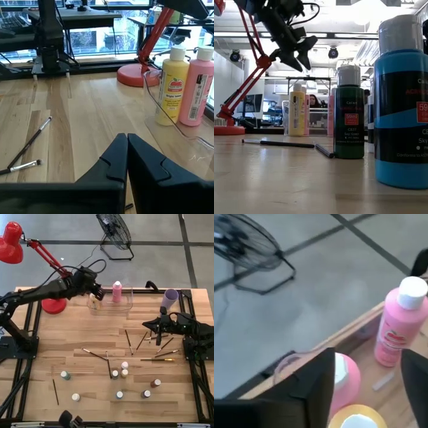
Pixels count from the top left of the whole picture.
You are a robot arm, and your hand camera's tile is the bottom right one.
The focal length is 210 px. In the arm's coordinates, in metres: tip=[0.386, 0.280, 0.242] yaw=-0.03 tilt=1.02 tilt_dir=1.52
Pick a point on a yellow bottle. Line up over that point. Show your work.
Yellow bottle: at (357, 425)
Going straight down, the gripper lands at: (359, 405)
Offset right in the picture: about -0.004 m
Offset up in the picture: about -0.019 m
Picture right, in the arm's axes = (cos(yaw), sin(yaw)) = (cos(-0.03), sin(-0.03)) = (1.000, -0.030)
Picture up, in the arm's axes = (-sin(yaw), cos(yaw)) = (0.030, 1.000)
Move = offset right * picture right + offset up * picture up = -0.004 * (1.000, -0.030) + (-0.019) * (0.030, 1.000) = (-0.005, -0.019) m
New position = tip + move = (0.386, 0.280) + (-0.005, -0.019) = (0.381, 0.261) m
Distance to move = sqrt((-0.005)^2 + (-0.019)^2) = 0.01965 m
Already lined up (within 0.02 m)? 0.01965 < 0.02, so yes
